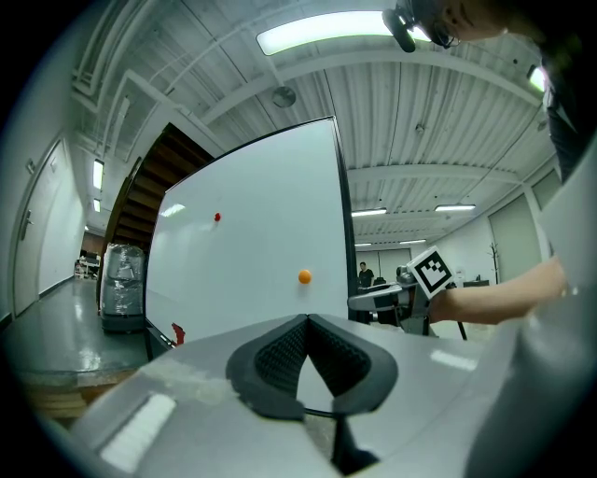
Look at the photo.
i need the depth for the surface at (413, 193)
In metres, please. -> Its depth is about 2.56 m.
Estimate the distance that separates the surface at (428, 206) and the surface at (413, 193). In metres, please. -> 1.00 m or so.
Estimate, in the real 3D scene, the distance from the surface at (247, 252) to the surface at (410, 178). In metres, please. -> Close to 3.09 m.
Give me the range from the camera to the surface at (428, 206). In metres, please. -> Its depth is about 2.95 m.
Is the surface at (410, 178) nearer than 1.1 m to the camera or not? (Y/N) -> N.
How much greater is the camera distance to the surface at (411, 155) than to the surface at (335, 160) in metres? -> The surface at (411, 155) sits 1.29 m further back.
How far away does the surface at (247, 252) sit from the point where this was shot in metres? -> Maybe 0.38 m.
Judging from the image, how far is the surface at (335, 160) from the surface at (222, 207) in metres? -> Straight line: 0.40 m.
